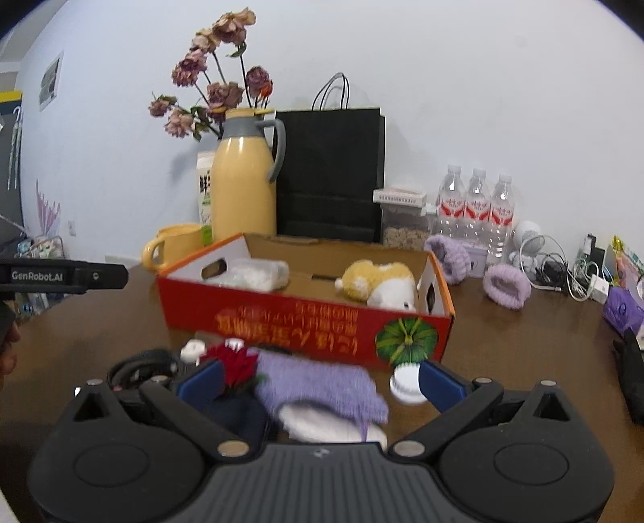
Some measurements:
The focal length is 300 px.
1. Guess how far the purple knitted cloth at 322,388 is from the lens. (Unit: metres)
Looks like 0.197 m.
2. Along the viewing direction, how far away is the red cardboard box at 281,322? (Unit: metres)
I'd say 0.291 m.
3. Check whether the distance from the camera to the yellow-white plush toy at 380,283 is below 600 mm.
yes
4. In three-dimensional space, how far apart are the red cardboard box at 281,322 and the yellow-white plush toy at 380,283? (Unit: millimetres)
About 154 mm.
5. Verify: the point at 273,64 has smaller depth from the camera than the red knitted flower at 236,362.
no
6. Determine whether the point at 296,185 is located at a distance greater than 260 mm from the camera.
yes
